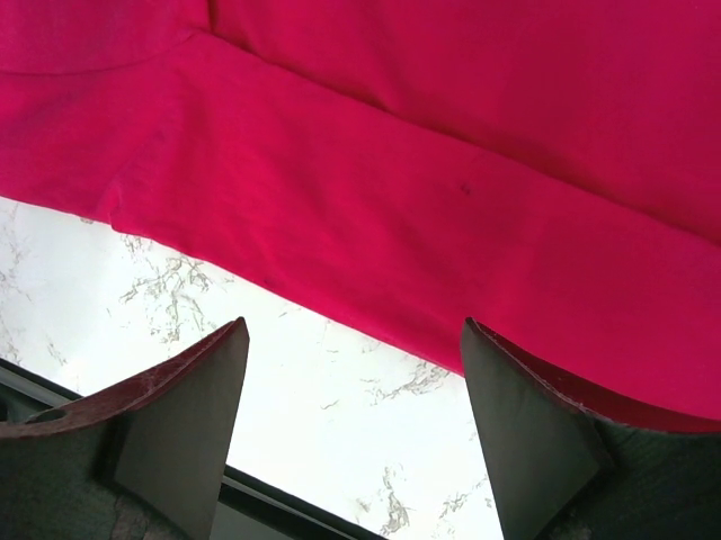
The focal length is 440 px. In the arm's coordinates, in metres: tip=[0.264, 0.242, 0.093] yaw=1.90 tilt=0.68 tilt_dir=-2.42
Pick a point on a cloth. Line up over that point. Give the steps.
Cloth: at (411, 168)
Where the gripper would land: (399, 276)
Error right in the picture: about 0.005 m
Error up in the picture: about 0.053 m
Picture right, in the arm's axes = (cos(yaw), sin(yaw)) = (cos(1.90), sin(1.90)) = (-0.323, 0.946)
Picture up, in the arm's axes = (-sin(yaw), cos(yaw)) = (-0.946, -0.323)
Move = error right * picture right + error up * picture up = 0.005 * (-0.323, 0.946) + 0.053 * (-0.946, -0.323) = (-0.052, -0.012) m
Goal = tip + move = (0.264, 0.242) + (-0.052, -0.012) = (0.212, 0.230) m
Length of the move = sqrt((-0.052)^2 + (-0.012)^2) = 0.053 m
Lined up before moving (within 0.02 m)? 0.053 >= 0.02, so no
